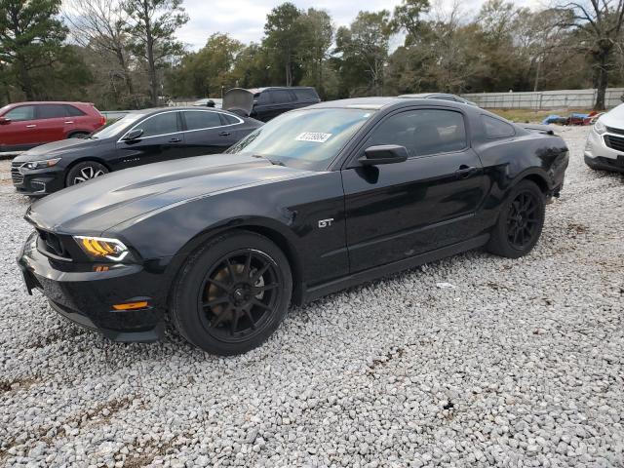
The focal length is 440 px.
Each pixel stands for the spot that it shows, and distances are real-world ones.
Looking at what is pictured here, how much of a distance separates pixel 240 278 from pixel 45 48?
124 ft

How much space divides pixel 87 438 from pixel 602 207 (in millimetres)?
6512

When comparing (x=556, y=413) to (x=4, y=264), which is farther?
(x=4, y=264)

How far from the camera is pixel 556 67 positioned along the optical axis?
42.1 meters

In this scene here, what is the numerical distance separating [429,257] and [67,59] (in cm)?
3971

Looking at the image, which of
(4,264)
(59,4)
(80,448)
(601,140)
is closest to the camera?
(80,448)

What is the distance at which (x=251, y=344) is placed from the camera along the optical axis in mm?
2758

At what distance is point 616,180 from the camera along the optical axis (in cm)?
756

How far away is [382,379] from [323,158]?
5.02 feet

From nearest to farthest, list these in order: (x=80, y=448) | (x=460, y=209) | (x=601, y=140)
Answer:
(x=80, y=448) → (x=460, y=209) → (x=601, y=140)

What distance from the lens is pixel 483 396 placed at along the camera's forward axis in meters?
2.38

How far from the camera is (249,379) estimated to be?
255 cm

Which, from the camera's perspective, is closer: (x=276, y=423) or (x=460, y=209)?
(x=276, y=423)

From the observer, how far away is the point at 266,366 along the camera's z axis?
2.68 meters

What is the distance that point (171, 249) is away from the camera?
2.39 m

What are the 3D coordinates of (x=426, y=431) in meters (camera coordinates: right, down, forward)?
(0.55, 0.95, 2.14)

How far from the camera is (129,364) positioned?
2697 millimetres

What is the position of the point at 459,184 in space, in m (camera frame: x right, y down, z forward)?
(1.22, -0.41, 3.66)

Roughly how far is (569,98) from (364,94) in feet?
81.5

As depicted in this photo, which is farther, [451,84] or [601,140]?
[451,84]

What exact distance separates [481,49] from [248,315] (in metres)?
57.5

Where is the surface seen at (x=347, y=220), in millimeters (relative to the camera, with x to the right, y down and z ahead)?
(244, -90, 3047)

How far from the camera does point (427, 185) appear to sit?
136 inches
